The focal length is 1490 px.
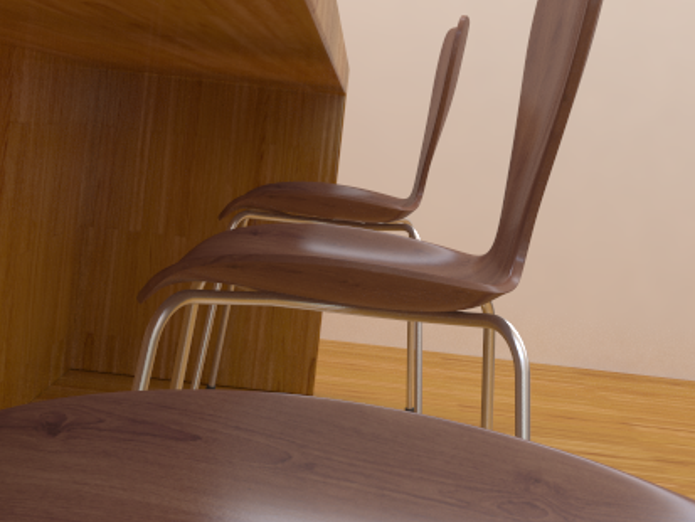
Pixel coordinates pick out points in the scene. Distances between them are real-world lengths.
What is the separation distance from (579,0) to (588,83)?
2.21 meters

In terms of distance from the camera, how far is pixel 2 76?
1.99m

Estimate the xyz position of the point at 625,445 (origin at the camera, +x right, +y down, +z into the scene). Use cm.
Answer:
(49, 32, 262)

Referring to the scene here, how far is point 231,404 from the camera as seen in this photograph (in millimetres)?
532

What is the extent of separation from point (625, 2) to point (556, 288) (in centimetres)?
68

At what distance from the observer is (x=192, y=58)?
174 cm

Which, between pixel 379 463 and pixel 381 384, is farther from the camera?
pixel 381 384

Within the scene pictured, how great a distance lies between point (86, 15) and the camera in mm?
1114

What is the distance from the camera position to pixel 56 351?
259 cm

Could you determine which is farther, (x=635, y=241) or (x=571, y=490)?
(x=635, y=241)

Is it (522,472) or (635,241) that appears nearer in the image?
(522,472)

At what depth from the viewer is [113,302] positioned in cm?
274

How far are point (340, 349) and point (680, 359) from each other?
31.7 inches

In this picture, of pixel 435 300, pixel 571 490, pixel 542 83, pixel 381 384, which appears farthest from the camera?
pixel 381 384

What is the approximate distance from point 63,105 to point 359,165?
3.86 feet

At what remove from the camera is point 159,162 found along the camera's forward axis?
2714 mm

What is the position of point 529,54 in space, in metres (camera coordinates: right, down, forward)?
(0.18, -0.20, 1.46)

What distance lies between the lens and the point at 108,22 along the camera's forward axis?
3.85 feet

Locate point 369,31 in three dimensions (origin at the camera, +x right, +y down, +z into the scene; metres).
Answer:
(0.05, -0.53, 3.45)

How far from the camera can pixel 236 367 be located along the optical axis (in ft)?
9.01

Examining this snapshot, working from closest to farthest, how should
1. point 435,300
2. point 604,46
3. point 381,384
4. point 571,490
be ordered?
point 571,490, point 435,300, point 381,384, point 604,46

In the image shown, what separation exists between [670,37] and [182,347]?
225 cm

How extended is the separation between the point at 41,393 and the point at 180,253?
389 millimetres
